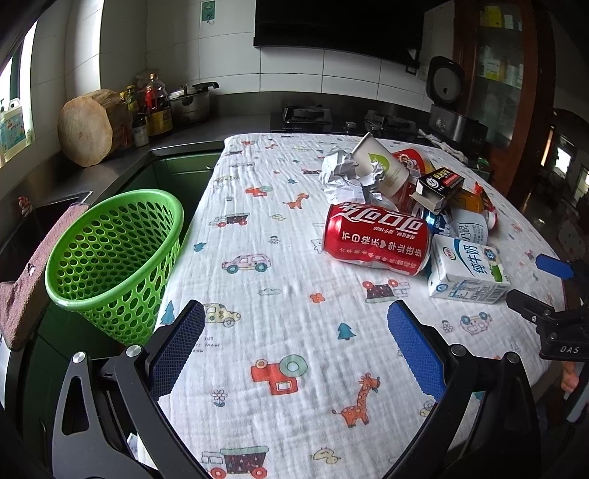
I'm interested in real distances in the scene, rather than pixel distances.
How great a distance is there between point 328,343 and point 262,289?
8.4 centimetres

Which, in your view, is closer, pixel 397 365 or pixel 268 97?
pixel 397 365

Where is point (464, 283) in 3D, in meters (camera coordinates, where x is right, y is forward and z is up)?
(0.178, 0.191, -0.048)

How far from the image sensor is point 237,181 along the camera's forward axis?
0.398m

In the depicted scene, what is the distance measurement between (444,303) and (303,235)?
0.627 ft

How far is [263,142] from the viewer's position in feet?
1.942

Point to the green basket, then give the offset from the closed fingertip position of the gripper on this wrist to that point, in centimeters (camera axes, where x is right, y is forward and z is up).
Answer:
(109, 258), offset (-38.8, 22.2, -0.7)

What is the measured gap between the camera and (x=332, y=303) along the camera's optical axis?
0.212 meters

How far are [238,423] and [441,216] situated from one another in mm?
298

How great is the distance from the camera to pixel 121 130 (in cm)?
54.2

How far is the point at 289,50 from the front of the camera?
0.862m

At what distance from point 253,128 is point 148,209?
561 mm

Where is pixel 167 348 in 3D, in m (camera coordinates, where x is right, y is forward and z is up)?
(-0.049, 0.069, -0.042)

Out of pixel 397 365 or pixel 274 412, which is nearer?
pixel 274 412

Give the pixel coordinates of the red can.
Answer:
(377, 240)

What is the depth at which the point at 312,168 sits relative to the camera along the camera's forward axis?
44.7 centimetres

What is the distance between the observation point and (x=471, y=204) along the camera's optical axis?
0.889 feet

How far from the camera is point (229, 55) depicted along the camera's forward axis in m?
0.840

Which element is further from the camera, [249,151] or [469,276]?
[249,151]
